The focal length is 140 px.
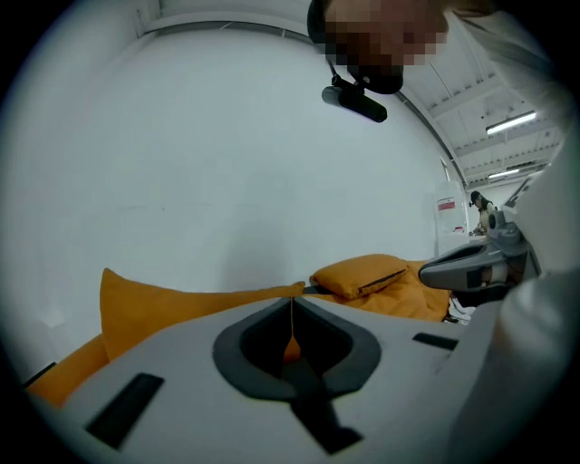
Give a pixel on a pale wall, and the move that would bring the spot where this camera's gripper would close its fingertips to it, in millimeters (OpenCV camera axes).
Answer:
[227,164], offset (-216, -279, 295)

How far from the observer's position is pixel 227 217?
39.8 centimetres

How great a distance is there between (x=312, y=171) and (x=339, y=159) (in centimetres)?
17.7

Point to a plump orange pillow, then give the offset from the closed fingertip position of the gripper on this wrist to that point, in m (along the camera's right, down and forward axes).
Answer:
[362, 275], offset (0.199, 0.070, 0.245)

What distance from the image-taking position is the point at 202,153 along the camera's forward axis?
377 mm

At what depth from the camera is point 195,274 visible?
0.351 metres

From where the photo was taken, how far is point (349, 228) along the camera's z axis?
1.795 ft

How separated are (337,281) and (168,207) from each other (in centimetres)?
54.8

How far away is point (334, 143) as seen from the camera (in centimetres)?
56.3

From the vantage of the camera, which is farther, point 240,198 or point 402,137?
point 402,137

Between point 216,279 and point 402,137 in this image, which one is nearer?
point 216,279

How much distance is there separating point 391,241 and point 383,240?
0.228ft

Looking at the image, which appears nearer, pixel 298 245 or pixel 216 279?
pixel 216 279

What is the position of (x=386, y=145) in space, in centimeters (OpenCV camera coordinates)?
(65.0, -58.7, 72.2)

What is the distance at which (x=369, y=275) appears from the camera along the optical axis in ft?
1.178

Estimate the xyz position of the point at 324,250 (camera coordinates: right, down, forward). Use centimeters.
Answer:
(12.9, 7.0, 50.0)

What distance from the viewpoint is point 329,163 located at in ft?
1.772

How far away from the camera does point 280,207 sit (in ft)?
1.495

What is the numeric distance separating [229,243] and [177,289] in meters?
0.221
